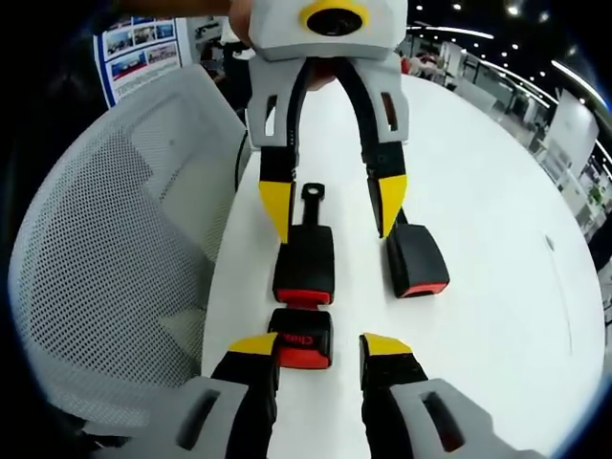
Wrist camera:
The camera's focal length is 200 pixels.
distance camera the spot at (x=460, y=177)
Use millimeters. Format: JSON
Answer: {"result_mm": 286}
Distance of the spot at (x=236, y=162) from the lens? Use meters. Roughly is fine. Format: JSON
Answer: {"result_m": 0.30}
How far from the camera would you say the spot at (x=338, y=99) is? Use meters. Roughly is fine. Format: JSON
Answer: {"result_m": 0.49}
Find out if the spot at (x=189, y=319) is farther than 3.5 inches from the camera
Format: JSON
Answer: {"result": true}
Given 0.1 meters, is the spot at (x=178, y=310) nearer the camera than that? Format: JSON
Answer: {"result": false}
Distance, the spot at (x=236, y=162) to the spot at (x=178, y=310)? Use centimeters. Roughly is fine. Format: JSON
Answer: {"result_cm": 24}
